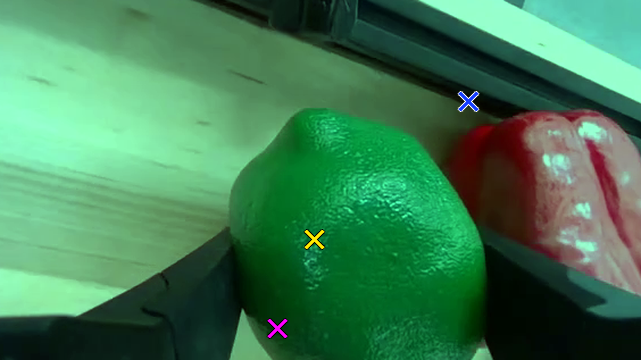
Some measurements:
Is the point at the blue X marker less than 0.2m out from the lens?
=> yes
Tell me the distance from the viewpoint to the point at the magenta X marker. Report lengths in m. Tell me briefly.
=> That's 0.077m.
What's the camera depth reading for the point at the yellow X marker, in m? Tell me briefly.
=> The camera is 0.072m from the point at the yellow X marker.
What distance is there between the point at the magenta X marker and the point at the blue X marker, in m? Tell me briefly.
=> About 0.116m.
